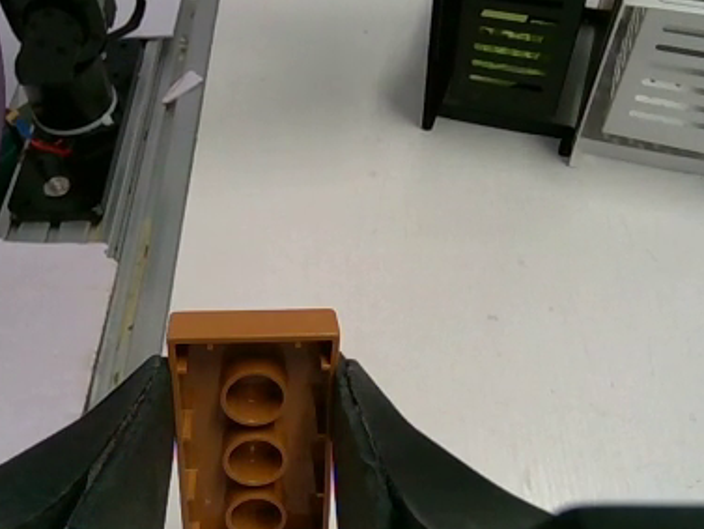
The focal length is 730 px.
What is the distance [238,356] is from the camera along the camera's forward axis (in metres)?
0.138

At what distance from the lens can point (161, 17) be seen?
654 mm

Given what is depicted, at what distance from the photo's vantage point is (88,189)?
51.7 cm

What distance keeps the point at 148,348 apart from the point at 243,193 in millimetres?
138

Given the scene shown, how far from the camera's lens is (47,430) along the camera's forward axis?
407 mm

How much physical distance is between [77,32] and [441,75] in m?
0.252

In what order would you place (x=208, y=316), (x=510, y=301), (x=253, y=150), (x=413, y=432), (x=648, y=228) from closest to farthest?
(x=413, y=432) < (x=208, y=316) < (x=510, y=301) < (x=648, y=228) < (x=253, y=150)

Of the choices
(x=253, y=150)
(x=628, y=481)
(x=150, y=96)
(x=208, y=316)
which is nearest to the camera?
(x=208, y=316)

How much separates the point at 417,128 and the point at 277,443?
1.478 ft

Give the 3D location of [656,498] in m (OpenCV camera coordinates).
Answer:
(0.158, 0.122, 0.390)

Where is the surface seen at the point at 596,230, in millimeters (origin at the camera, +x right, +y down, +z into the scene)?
(161, -22, 502)

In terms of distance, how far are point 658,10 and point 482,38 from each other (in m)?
0.110

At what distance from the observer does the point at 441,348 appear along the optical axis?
17.56 inches

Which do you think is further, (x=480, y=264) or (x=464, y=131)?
(x=464, y=131)

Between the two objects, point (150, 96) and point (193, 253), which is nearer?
point (193, 253)

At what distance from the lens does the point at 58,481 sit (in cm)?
8.1

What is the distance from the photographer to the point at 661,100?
0.491 metres

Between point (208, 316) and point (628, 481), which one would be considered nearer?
point (208, 316)

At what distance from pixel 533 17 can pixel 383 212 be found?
15.5 cm

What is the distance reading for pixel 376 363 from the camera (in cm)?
43.9

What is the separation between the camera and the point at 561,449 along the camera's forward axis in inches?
16.00

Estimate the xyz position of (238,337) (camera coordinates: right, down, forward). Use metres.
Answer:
(-0.021, 0.013, 0.131)

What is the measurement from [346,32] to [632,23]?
0.862 ft
